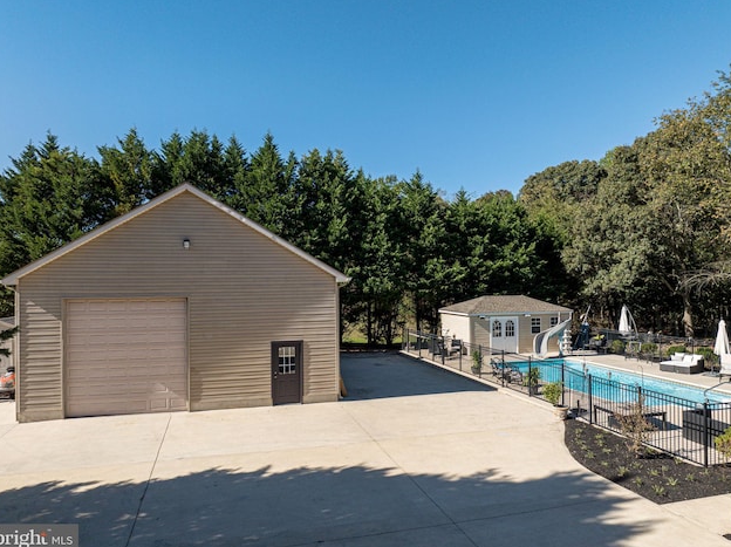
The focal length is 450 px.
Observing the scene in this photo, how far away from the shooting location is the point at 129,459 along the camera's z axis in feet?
31.3

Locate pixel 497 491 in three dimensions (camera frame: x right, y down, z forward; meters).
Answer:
(2.26, 3.74, 7.77)

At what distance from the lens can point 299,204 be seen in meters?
25.9

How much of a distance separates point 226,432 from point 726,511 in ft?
33.0

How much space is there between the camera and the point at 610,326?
35933mm

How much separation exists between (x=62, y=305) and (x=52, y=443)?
3881mm

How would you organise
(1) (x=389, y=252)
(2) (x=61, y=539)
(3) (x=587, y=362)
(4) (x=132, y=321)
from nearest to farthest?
1. (2) (x=61, y=539)
2. (4) (x=132, y=321)
3. (3) (x=587, y=362)
4. (1) (x=389, y=252)

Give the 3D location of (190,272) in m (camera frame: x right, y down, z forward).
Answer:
(-5.30, -0.04, 13.64)

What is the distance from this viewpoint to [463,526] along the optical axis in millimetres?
6594

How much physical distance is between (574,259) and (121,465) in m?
27.7

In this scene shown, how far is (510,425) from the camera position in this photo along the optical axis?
11.6 metres

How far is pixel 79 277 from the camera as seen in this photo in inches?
503

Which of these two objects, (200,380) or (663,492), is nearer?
(663,492)

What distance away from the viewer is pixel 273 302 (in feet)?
46.5

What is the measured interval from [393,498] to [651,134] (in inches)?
1156

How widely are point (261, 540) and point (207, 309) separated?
28.1 feet

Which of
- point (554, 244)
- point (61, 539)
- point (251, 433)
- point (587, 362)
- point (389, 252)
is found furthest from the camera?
point (554, 244)

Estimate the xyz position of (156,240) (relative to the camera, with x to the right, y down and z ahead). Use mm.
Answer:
(-6230, -979, 13421)

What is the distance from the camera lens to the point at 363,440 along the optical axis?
10610 millimetres

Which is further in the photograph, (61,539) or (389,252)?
(389,252)

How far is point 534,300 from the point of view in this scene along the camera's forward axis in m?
26.0

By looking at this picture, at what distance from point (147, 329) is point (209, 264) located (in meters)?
2.64

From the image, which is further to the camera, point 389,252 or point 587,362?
point 389,252
